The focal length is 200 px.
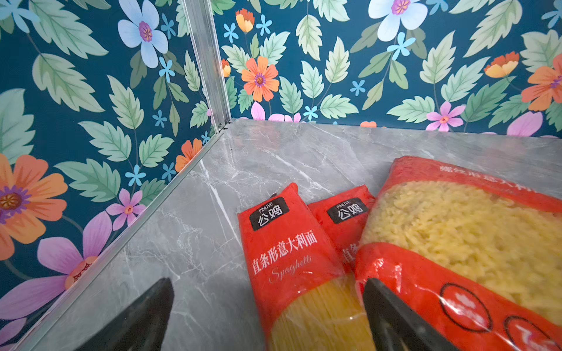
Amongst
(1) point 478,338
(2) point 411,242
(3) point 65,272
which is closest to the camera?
(1) point 478,338

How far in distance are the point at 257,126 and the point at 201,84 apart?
0.162 metres

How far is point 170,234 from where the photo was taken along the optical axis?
0.771ft

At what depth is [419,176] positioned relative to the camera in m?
0.199

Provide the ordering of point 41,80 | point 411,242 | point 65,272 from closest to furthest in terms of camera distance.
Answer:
point 411,242 → point 41,80 → point 65,272

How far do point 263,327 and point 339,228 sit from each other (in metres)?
0.103

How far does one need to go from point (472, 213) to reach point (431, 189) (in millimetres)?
32

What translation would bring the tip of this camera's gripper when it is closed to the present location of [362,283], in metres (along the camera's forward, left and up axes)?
(0.029, -0.059, -0.012)

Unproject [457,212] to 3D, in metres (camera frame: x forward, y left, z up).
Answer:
(0.155, -0.149, -0.026)

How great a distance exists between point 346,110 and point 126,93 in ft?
1.313

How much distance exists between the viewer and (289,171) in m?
0.308

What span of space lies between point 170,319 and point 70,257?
0.273 meters

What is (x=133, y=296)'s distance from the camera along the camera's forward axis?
0.605 feet

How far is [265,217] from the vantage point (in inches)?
7.60

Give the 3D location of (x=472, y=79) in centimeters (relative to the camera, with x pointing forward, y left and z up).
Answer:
(33.7, -34.8, 15.9)

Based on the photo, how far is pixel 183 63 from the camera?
38.8cm

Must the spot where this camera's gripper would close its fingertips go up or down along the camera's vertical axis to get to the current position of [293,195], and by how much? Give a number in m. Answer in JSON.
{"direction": "up", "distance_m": 0.034}

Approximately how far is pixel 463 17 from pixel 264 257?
0.442 metres

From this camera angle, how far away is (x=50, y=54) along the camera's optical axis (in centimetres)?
21.0

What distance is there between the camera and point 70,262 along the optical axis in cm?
24.5

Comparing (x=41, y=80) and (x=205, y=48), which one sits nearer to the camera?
(x=41, y=80)

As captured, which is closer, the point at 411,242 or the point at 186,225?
the point at 411,242

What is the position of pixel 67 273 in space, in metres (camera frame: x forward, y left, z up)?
(0.244, 0.252, -0.112)

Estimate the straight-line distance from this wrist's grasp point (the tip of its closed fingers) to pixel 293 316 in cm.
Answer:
6.1

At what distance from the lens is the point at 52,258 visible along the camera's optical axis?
0.229 m

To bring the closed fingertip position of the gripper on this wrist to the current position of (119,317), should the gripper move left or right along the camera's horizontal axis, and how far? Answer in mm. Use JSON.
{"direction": "left", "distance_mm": 45}

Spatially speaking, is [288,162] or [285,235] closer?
[285,235]
